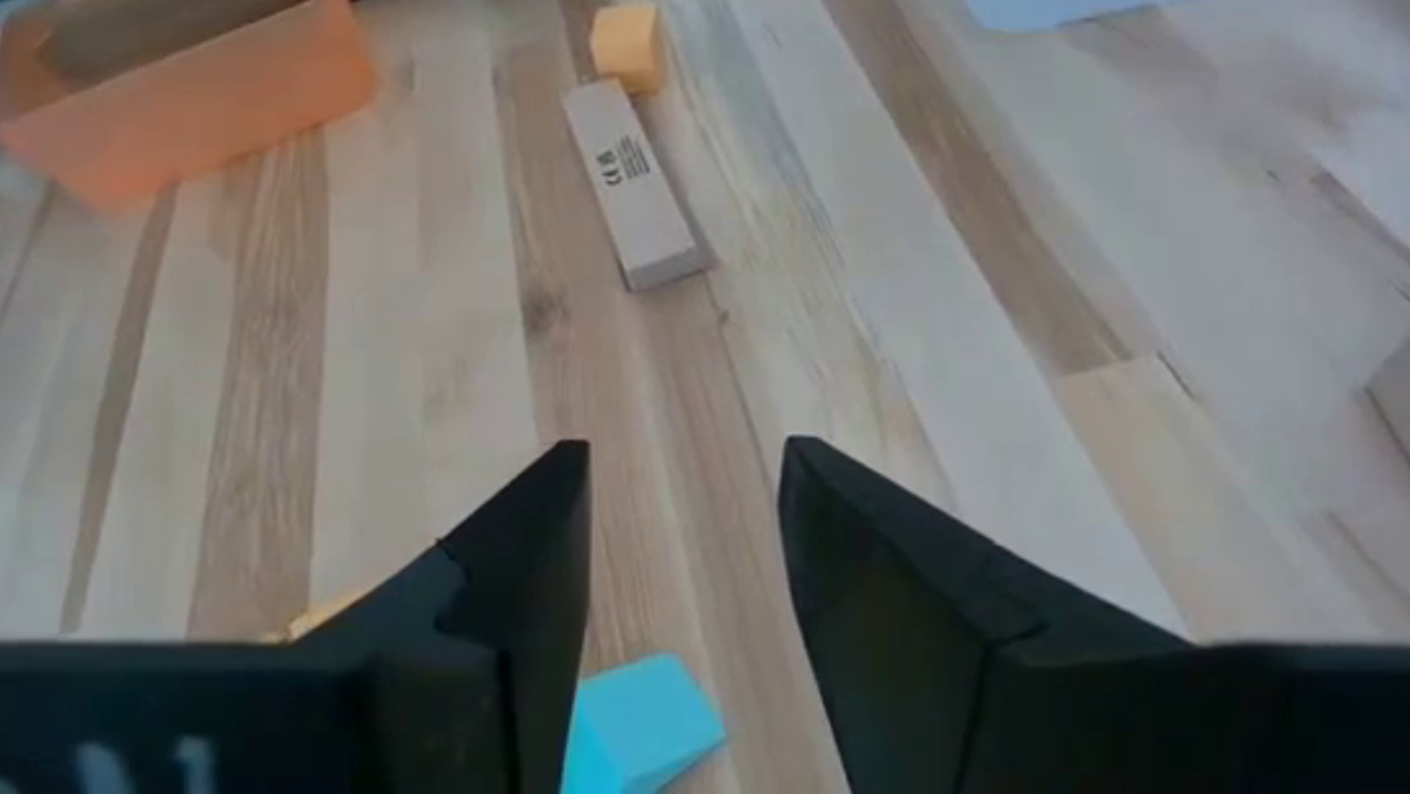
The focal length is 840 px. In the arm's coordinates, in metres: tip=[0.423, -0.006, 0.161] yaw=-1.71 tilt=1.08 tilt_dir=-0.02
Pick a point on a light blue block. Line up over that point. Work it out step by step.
Light blue block: at (624, 730)
Going straight down, the gripper lands at: (780, 781)
Gap right in the picture: about -0.038 m
Gap up in the picture: about 0.010 m
Picture right, in the arm's axes = (cos(yaw), sin(yaw)) = (cos(-1.71), sin(-1.71)) = (-0.139, -0.990)
Picture up, in the arm's axes = (-sin(yaw), cos(yaw)) = (0.990, -0.139)
Move = gap right * picture right + gap up * picture up = -0.038 * (-0.139, -0.990) + 0.010 * (0.990, -0.139) = (0.015, 0.036) m
New position = tip + move = (0.423, -0.006) + (0.015, 0.036) = (0.438, 0.030) m
Distance to move = sqrt(0.015^2 + 0.036^2) = 0.039 m
Lined up before the move (within 0.02 m)? 0.039 >= 0.02, so no
